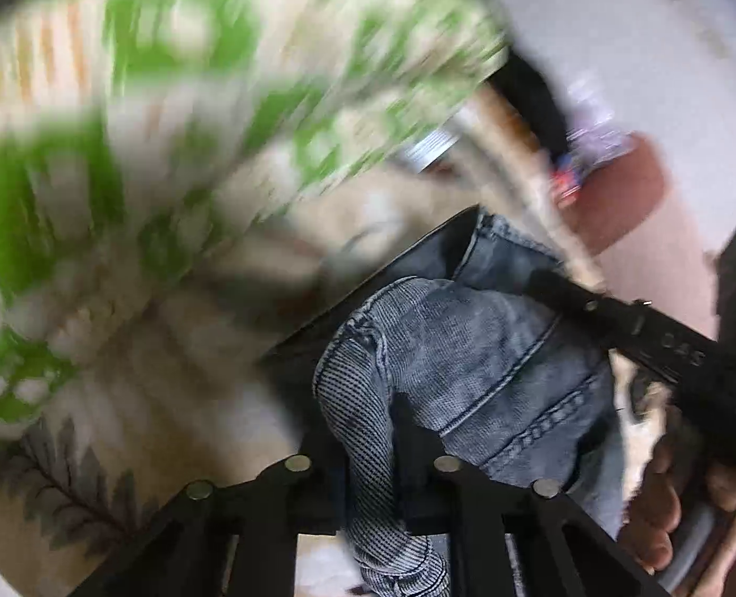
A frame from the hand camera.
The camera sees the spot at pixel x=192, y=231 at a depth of 12 cm.
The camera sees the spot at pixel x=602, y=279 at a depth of 42 cm.
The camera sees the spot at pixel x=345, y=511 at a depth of 7 cm.
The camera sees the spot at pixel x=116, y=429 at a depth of 11 cm.
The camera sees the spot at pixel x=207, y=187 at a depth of 12 cm.
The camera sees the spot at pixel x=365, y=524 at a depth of 8 cm.
